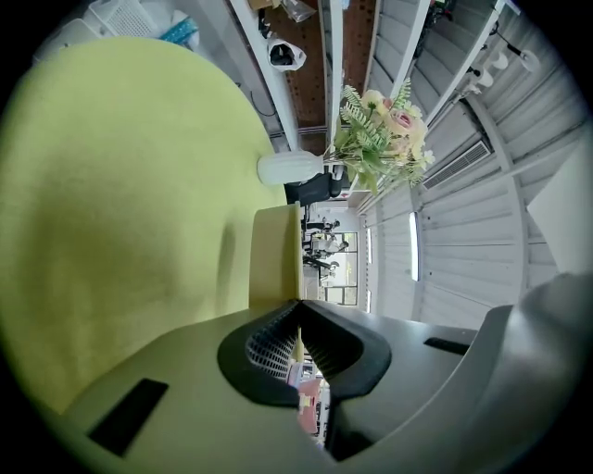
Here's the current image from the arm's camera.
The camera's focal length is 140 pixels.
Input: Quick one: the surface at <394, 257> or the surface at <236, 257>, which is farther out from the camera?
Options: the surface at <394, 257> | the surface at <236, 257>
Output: the surface at <394, 257>
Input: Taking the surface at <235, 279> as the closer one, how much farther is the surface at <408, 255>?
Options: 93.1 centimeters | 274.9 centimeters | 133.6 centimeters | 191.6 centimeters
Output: 274.9 centimeters
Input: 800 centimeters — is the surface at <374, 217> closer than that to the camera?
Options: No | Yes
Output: Yes
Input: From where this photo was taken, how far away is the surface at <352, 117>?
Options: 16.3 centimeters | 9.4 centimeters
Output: 16.3 centimeters
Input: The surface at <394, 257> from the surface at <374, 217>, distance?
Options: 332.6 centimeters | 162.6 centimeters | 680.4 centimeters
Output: 162.6 centimeters
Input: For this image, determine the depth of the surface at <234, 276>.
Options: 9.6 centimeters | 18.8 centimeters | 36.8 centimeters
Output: 18.8 centimeters
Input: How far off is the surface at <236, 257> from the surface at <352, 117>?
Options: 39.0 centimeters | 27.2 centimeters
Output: 27.2 centimeters
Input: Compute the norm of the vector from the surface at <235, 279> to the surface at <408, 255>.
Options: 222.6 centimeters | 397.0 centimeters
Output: 397.0 centimeters
